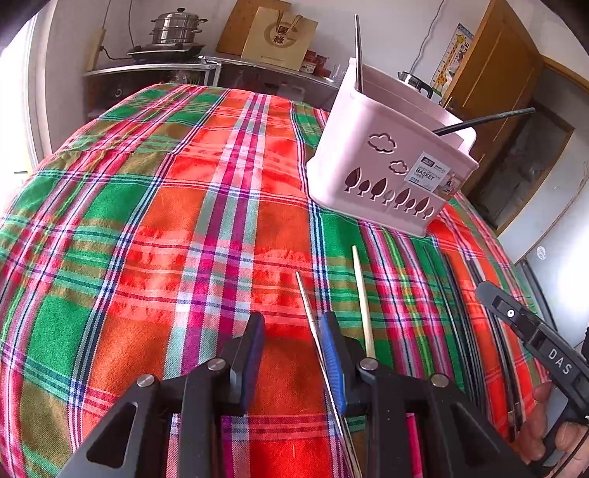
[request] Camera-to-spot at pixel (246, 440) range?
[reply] Around 0.079m
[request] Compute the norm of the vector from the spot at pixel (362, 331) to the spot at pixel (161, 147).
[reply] Around 0.250m
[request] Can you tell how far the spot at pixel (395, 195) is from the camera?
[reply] Around 0.213m
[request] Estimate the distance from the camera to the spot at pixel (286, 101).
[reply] Around 0.446m
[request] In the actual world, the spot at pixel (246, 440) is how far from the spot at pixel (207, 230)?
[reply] Around 0.131m
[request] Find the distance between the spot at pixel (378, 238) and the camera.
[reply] Around 0.213m
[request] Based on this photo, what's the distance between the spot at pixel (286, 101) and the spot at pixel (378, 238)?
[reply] Around 0.385m
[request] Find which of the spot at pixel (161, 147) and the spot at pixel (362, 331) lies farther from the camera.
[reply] The spot at pixel (161, 147)
